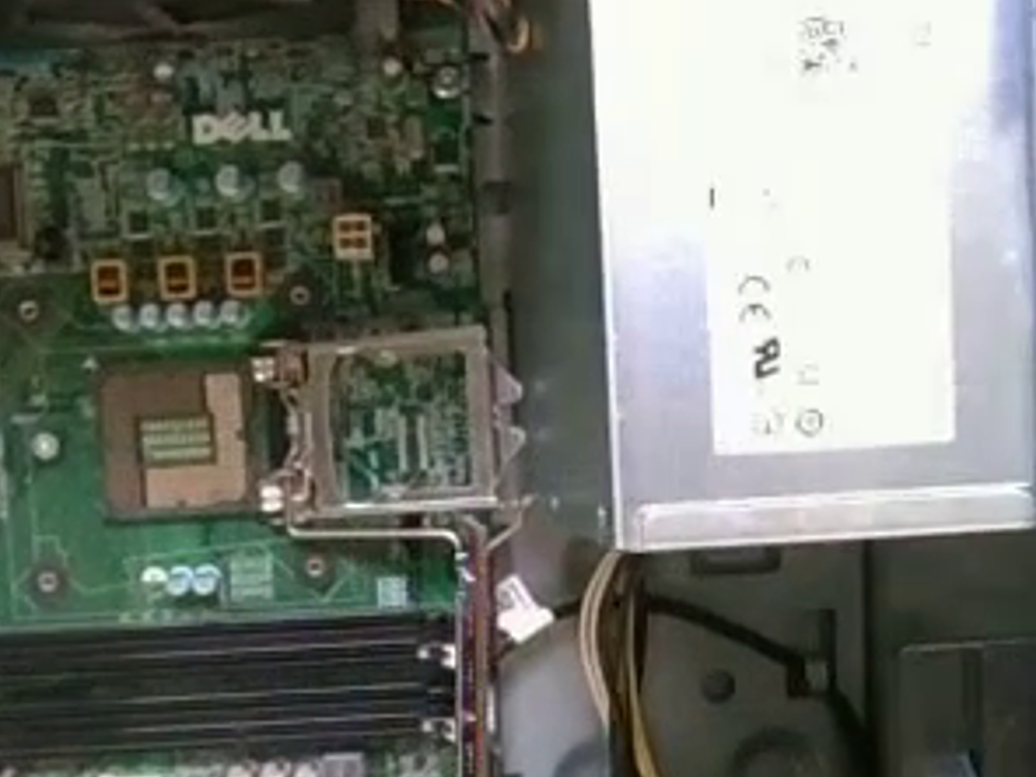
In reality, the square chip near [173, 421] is 0.041 meters wide.
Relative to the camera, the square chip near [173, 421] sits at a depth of 0.384 meters.
